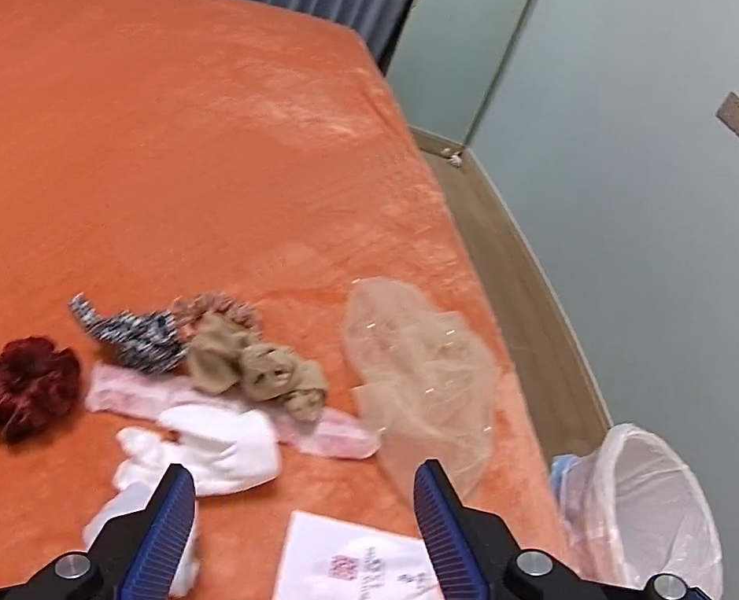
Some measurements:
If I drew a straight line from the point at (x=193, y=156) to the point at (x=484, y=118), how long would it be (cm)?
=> 183.4
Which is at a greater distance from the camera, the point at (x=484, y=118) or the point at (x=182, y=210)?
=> point at (x=484, y=118)
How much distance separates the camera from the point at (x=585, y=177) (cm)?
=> 148.5
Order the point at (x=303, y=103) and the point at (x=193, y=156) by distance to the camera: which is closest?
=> point at (x=193, y=156)
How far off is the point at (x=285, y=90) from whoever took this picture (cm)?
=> 77.9
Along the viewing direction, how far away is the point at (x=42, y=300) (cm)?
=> 32.5
